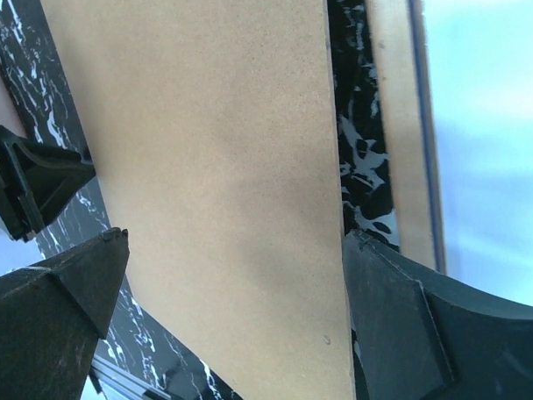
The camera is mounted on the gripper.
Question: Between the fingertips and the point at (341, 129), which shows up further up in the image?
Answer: the point at (341, 129)

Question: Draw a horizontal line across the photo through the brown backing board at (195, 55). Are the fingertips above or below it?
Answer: below

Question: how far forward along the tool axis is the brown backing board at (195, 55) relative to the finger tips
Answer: roughly 117 mm

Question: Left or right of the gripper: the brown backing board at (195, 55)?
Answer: left

